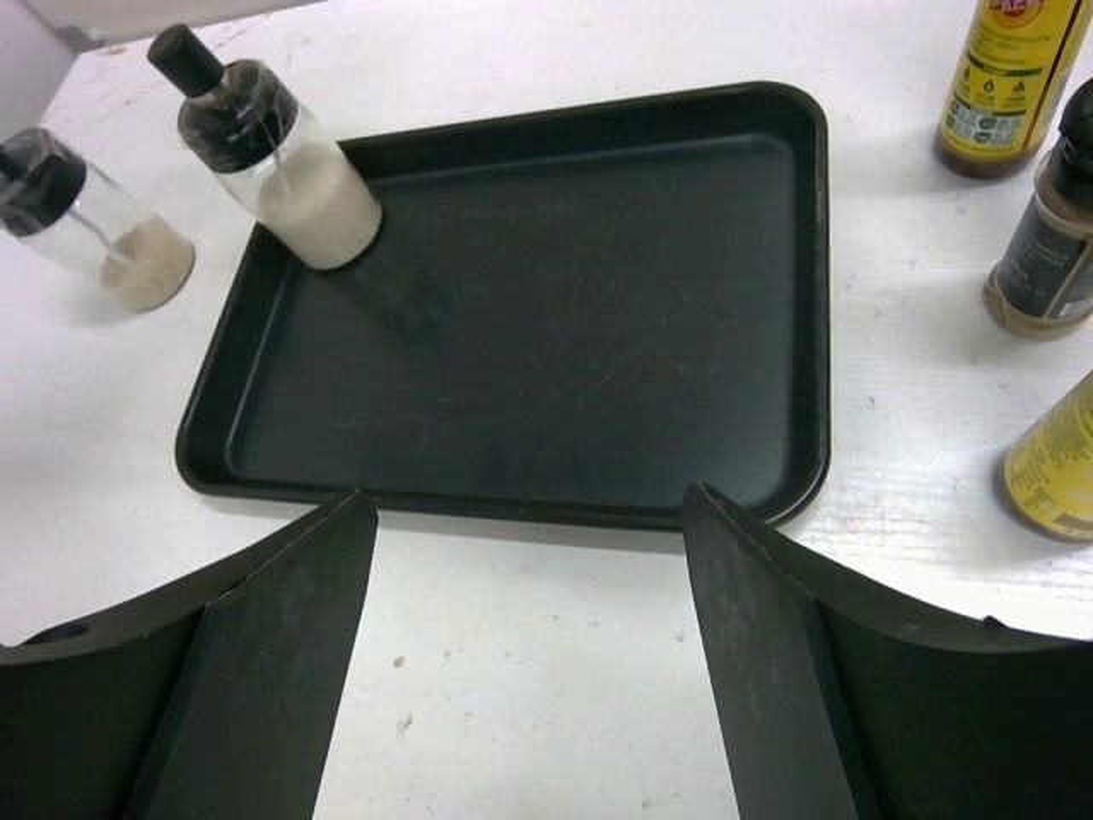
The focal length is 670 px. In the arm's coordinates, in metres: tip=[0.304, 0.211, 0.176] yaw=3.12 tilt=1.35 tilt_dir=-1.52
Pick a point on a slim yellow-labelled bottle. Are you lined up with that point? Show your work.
Slim yellow-labelled bottle: pixel (1022, 43)
Going straight down, the gripper lands at: (659, 621)
Gap right in the picture ≈ 0.171 m
Gap up in the picture ≈ 0.189 m
Picture right, in the arm's axes = (cos(yaw), sin(yaw)) = (cos(3.12), sin(3.12)) = (-1.000, 0.022)
Picture up, in the arm's axes = (-sin(yaw), cos(yaw)) = (-0.022, -1.000)
Move = gap right * picture right + gap up * picture up = 0.171 * (-1.000, 0.022) + 0.189 * (-0.022, -1.000) = (-0.175, -0.185) m
Target = tip + move = (0.304, 0.211) + (-0.175, -0.185) = (0.129, 0.026) m
Length of the move = sqrt((-0.175)^2 + (-0.185)^2) = 0.255 m
Lined up (within 0.02 m)? 0.255 >= 0.02, so no
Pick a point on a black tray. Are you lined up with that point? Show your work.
Black tray: pixel (578, 325)
Going straight down, the gripper lands at: (659, 621)
Gap right in the picture ≈ -0.028 m
Gap up in the picture ≈ 0.151 m
Picture right, in the arm's axes = (cos(yaw), sin(yaw)) = (cos(3.12), sin(3.12)) = (-1.000, 0.022)
Picture up, in the arm's axes = (-sin(yaw), cos(yaw)) = (-0.022, -1.000)
Move = gap right * picture right + gap up * picture up = -0.028 * (-1.000, 0.022) + 0.151 * (-0.022, -1.000) = (0.025, -0.152) m
Target = tip + move = (0.304, 0.211) + (0.025, -0.152) = (0.329, 0.059) m
Length of the move = sqrt(0.025^2 + (-0.152)^2) = 0.154 m
Lined up (within 0.02 m)? 0.154 >= 0.02, so no
